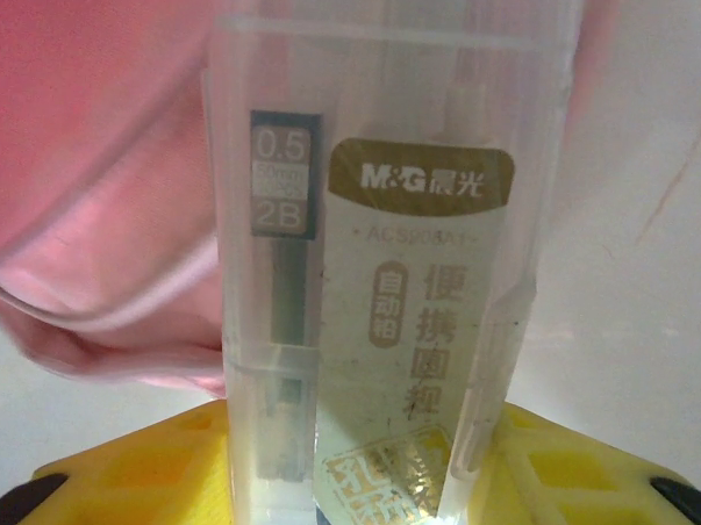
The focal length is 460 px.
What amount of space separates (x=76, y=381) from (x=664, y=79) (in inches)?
13.80

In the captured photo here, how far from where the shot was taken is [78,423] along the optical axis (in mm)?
310

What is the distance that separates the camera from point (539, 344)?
0.20 metres

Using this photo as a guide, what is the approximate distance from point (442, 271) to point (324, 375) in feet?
0.08

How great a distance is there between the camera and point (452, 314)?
0.07 meters

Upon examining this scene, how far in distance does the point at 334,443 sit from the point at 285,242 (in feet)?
0.11

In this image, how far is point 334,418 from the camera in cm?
7.3

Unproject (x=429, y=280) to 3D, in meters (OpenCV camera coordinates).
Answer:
(0.011, 0.003, 0.064)

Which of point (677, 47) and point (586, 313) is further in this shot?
point (586, 313)

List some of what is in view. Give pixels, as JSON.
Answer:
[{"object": "clear stationery case", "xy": [387, 275]}]

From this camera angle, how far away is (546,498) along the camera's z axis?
5.8 centimetres

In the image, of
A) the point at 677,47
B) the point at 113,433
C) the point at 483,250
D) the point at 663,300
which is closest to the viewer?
the point at 483,250

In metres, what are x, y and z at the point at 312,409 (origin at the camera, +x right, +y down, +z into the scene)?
(-0.006, 0.023, 0.073)

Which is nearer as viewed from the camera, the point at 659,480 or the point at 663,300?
the point at 659,480

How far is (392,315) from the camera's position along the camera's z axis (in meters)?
0.07

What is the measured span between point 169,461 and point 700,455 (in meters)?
0.22

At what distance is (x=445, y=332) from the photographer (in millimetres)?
66

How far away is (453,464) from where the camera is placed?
7.4 cm
